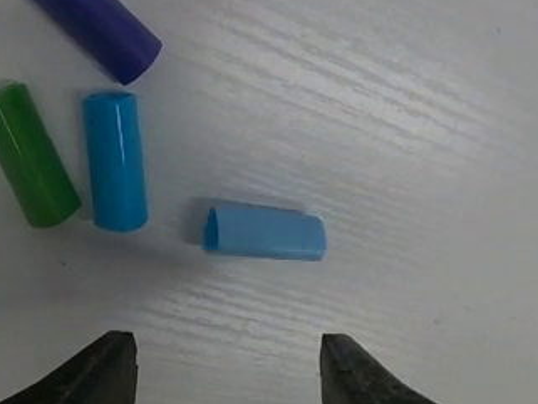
width of the light blue cap located at (250, 230)? Answer: 1.3 cm wide.
Estimate the actual length of the light blue cap located at (250, 230). Answer: It's 3.2 cm long.
camera to the light blue cap located at (250, 230) distance pls Answer: I'd say 16.2 cm.
Can you estimate how far the light blue cap located at (250, 230) is from the green cap located at (7, 113)? Answer: Looks like 6.1 cm.
